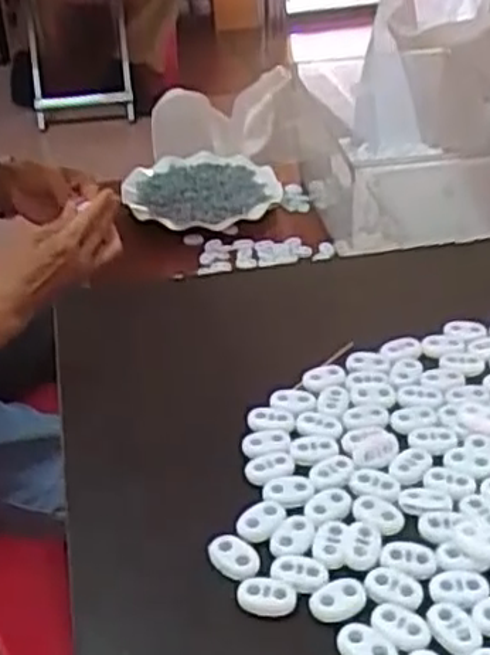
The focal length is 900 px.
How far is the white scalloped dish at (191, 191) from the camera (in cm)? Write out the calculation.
Edges: (120, 189), (284, 193)
Physical size ≈ 19.6 cm
Size in the image = √((284 − 120)² + (193 − 189)²) = 164 px
Distance from the camera = focal length × physical size ÷ size in the image = 900 × 19.6 ÷ 164 = 107.6 cm
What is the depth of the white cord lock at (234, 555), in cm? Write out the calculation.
Edges: (208, 558), (260, 558)
Physical size ≈ 2.1 cm
Size in the image = 260 − 208 = 52 px
Distance from the camera = focal length × physical size ÷ size in the image = 900 × 2.1 ÷ 52 = 36.3 cm
